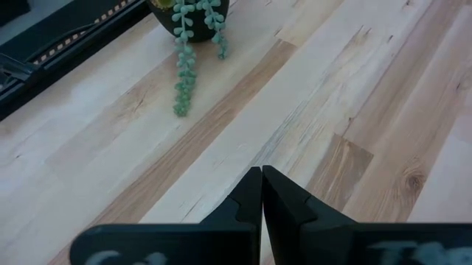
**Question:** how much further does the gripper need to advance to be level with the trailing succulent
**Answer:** about 0.189 m

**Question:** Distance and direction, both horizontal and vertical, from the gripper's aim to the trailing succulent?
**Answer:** 0.068 m left, 0.024 m up

